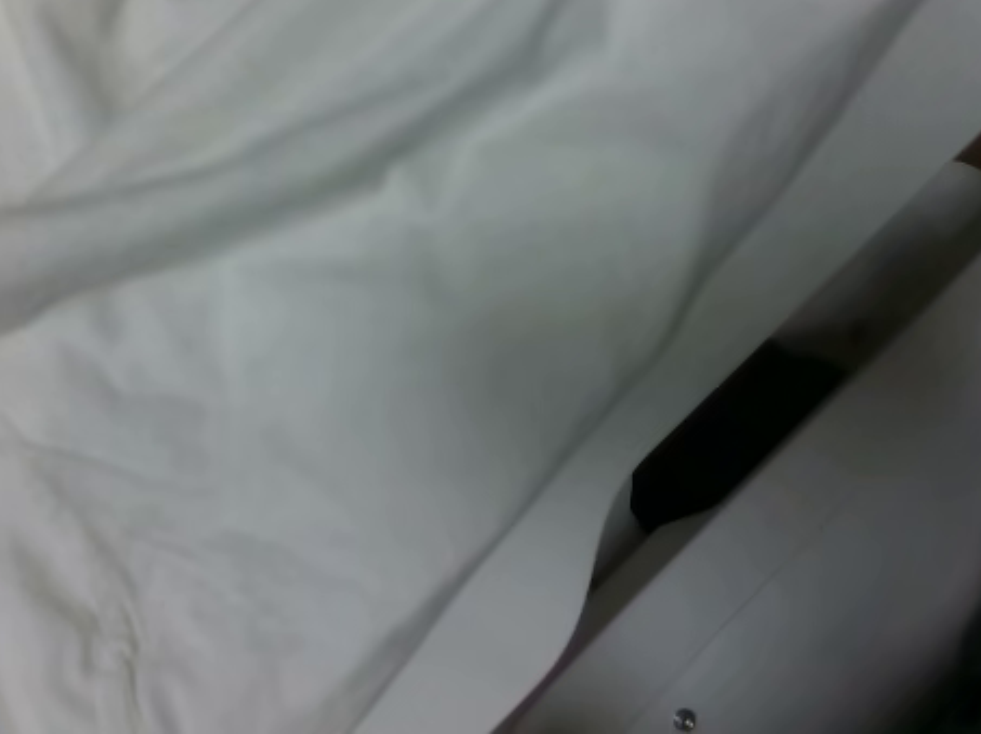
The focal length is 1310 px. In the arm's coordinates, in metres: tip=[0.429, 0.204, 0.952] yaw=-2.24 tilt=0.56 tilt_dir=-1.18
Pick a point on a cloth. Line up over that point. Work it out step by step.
Cloth: pixel (291, 195)
Spot straight below the gripper: (217, 415)
Gap right in the picture ≈ 0.016 m
Gap up in the picture ≈ 0.054 m
Picture right, in the arm's axes = (cos(yaw), sin(yaw)) = (cos(-2.24), sin(-2.24)) = (-0.620, -0.784)
Picture up, in the arm's axes = (-sin(yaw), cos(yaw)) = (0.784, -0.620)
Move = gap right * picture right + gap up * picture up = 0.016 * (-0.620, -0.784) + 0.054 * (0.784, -0.620) = (0.032, -0.046) m
Goal = tip + move = (0.429, 0.204) + (0.032, -0.046) = (0.461, 0.158) m
Distance to move = sqrt(0.032^2 + (-0.046)^2) = 0.056 m
Already lined up (within 0.02 m)? 0.056 >= 0.02, so no
